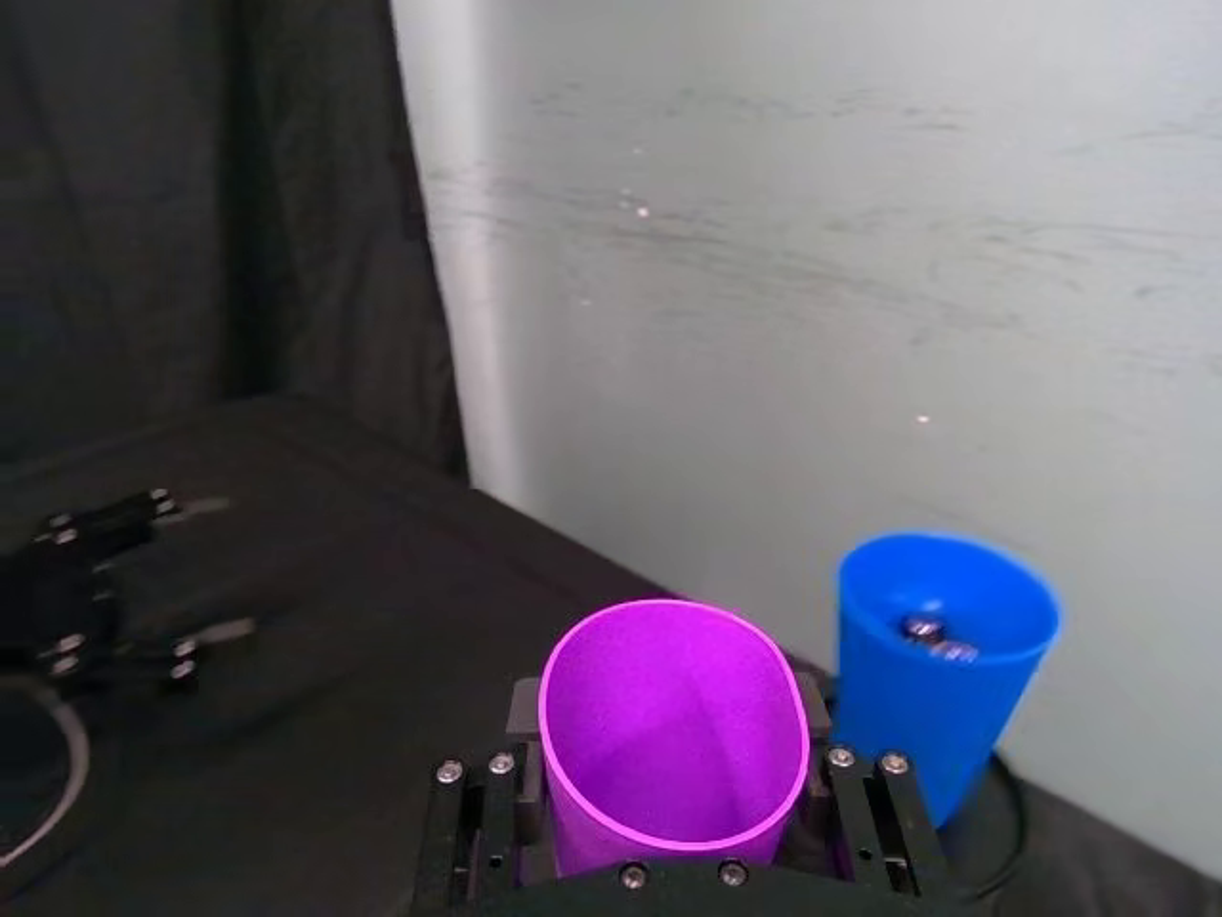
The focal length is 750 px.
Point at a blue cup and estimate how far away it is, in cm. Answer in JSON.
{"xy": [936, 707], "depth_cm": 21.1}
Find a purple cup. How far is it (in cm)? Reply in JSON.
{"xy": [673, 717], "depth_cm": 17.0}
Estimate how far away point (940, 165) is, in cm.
57.3
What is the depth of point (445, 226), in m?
1.004
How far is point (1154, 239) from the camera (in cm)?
50.2
